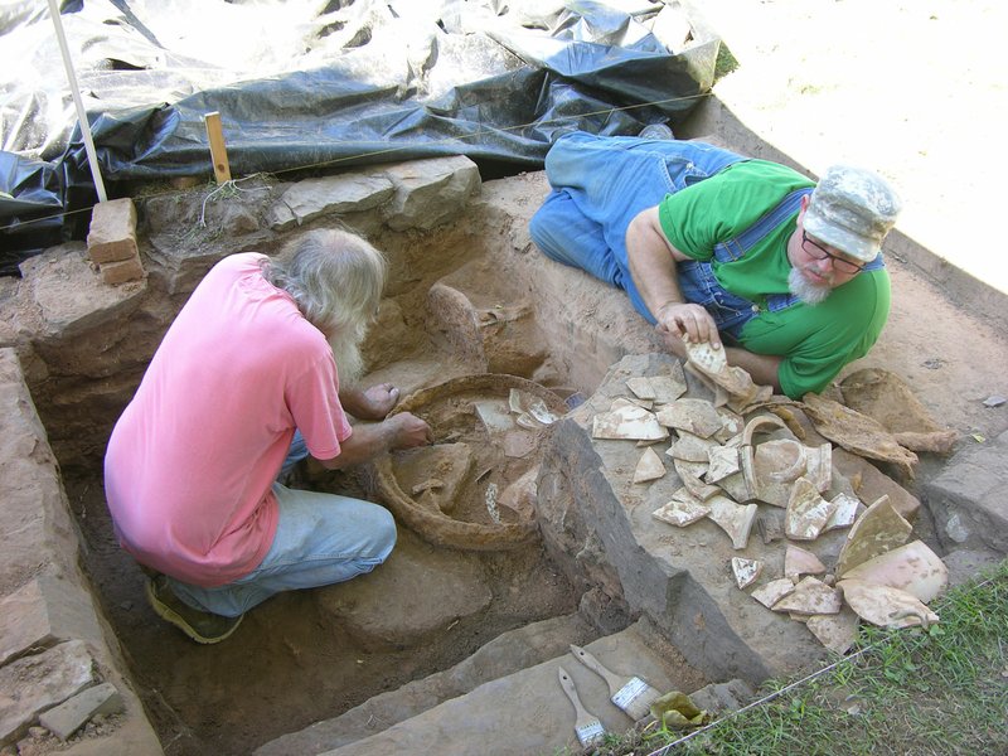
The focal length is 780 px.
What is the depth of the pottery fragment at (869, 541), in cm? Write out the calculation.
Edges: (835, 574), (905, 518)
Actual size ≈ 27.8 cm
Size in the image = √((905 − 835)² + (574 − 518)²) = 90 px
Depth = focal length × actual size ÷ size in the image = 780 × 27.8 ÷ 90 = 240.9 cm
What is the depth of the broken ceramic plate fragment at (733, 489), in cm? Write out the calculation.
Edges: (733, 474), (745, 503)
Actual size ≈ 10.4 cm
Size in the image = √((745 − 733)² + (503 − 474)²) = 31 px
Depth = focal length × actual size ÷ size in the image = 780 × 10.4 ÷ 31 = 261.7 cm
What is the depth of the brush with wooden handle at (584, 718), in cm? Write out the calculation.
Edges: (558, 668), (596, 743)
Actual size ≈ 23.2 cm
Size in the image = √((596 − 558)² + (743 − 668)²) = 84 px
Depth = focal length × actual size ÷ size in the image = 780 × 23.2 ÷ 84 = 215.4 cm
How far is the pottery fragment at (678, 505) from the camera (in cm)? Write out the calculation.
Edges: (653, 518), (685, 489)
Actual size ≈ 13.8 cm
Size in the image = √((685 − 653)² + (518 − 489)²) = 43 px
Depth = focal length × actual size ÷ size in the image = 780 × 13.8 ÷ 43 = 250.3 cm
